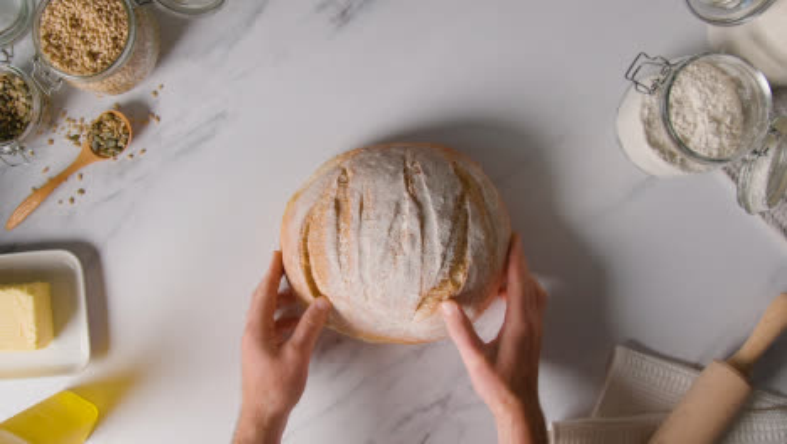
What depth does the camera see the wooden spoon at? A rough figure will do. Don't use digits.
sixty-one centimetres
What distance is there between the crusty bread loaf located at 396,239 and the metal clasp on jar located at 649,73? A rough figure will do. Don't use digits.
thirty-two centimetres
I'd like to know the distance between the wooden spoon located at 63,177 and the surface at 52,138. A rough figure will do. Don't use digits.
four centimetres
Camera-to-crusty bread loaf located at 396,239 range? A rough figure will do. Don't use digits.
fifty centimetres
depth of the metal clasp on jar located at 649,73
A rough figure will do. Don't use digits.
sixty-one centimetres
